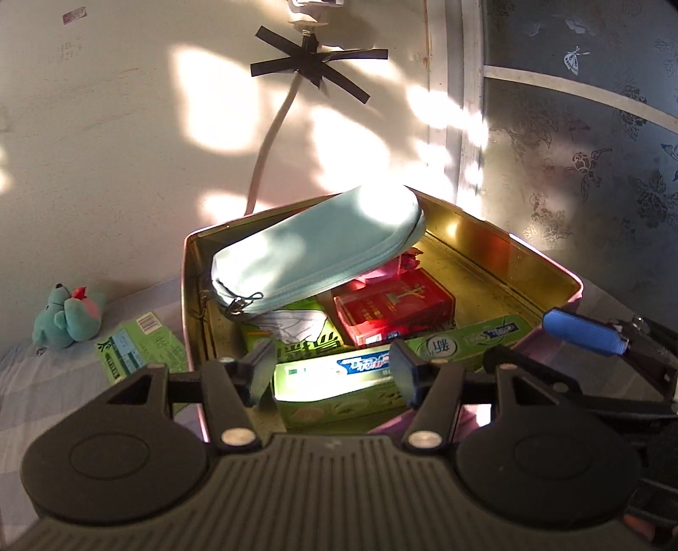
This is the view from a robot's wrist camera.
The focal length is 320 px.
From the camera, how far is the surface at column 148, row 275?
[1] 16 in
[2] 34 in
1
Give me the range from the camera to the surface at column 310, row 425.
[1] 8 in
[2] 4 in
1
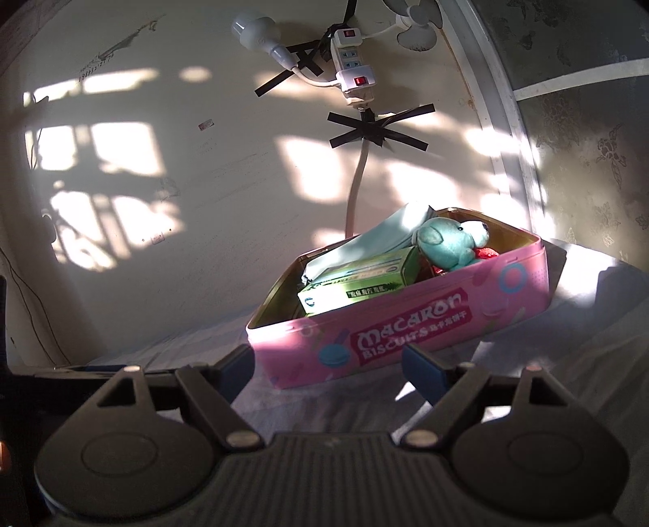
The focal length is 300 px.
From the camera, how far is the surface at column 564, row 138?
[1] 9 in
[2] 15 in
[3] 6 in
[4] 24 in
2
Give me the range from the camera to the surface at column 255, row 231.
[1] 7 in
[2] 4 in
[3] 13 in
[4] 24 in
4
